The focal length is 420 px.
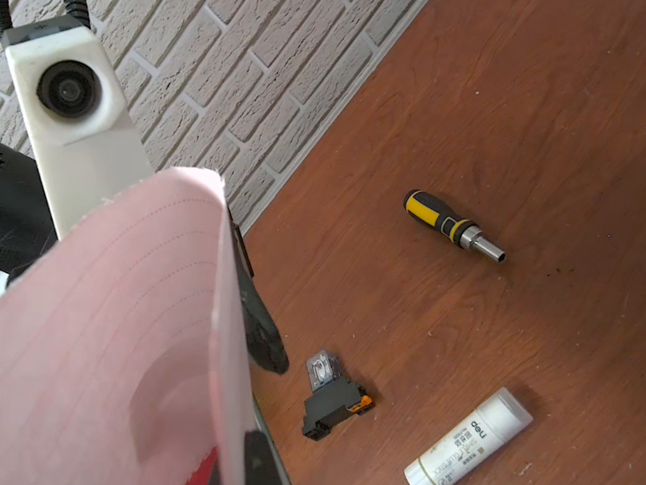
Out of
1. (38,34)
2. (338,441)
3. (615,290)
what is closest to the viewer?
(38,34)

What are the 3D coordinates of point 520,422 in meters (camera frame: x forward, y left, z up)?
(0.328, -0.131, -0.115)

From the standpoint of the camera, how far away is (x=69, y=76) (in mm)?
134

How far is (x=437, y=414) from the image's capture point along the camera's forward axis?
0.378 m

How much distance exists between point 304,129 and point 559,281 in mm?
482

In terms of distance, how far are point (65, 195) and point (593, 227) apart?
38.6 centimetres

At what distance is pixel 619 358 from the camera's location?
329 mm

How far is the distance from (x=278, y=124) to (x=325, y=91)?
0.326 ft

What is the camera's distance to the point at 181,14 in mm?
556

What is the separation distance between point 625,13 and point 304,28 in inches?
15.66

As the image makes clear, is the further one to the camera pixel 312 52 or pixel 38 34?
pixel 312 52

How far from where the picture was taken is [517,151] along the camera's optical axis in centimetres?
45.1

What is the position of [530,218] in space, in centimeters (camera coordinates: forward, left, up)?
(41.1, -17.6, 2.2)

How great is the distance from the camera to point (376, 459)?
39.0cm

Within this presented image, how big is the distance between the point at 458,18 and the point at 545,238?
13.85 inches

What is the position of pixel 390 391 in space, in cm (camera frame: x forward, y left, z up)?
(41.1, -5.6, -12.7)

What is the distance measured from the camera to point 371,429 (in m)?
0.404

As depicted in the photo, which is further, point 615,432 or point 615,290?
point 615,290

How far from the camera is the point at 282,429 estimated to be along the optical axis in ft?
1.514

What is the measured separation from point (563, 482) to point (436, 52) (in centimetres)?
48.2

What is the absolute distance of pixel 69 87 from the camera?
0.135m

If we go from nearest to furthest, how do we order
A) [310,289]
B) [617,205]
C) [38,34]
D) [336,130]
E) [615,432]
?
[38,34] → [615,432] → [617,205] → [310,289] → [336,130]
